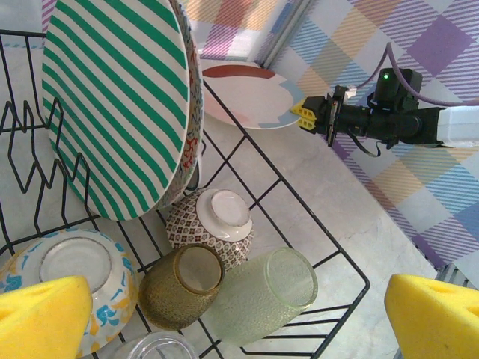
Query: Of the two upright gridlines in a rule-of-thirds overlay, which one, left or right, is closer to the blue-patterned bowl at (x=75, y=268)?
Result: left
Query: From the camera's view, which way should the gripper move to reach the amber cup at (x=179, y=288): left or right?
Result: left
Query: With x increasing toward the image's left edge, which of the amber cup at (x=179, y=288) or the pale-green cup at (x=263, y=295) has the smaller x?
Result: the pale-green cup
